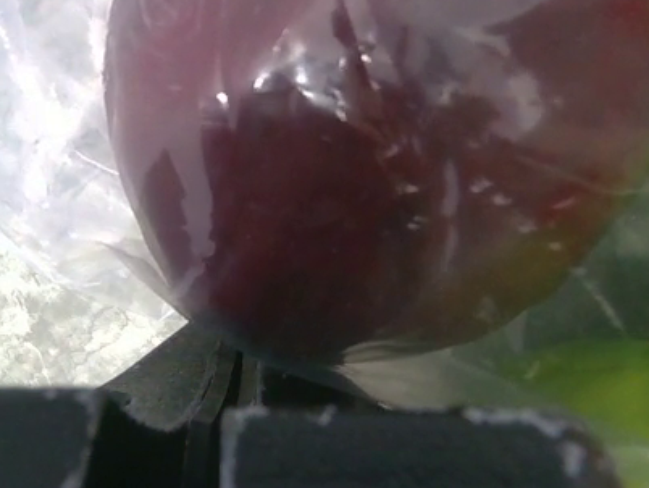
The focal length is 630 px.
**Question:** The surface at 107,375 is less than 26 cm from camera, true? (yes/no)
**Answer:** Yes

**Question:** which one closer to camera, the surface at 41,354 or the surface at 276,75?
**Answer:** The surface at 276,75

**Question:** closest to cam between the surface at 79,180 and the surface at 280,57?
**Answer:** The surface at 280,57

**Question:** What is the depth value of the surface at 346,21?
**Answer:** Approximately 7.4 cm

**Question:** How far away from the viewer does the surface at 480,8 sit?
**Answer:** Approximately 7.6 cm

